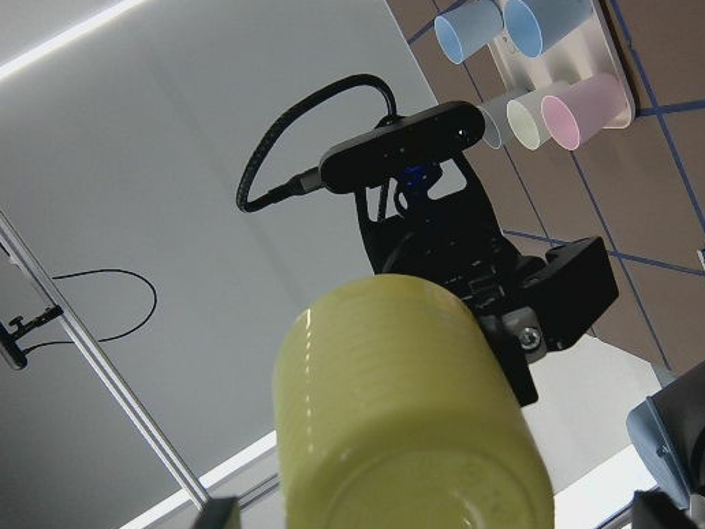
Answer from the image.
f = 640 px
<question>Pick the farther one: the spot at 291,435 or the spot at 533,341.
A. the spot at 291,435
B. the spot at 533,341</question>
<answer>B</answer>
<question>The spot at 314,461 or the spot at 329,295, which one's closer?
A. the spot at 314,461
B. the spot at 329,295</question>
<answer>A</answer>
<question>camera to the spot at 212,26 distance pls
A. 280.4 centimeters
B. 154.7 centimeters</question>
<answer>B</answer>
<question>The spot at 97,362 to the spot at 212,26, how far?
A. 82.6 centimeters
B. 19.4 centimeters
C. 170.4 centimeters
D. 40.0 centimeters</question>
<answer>A</answer>
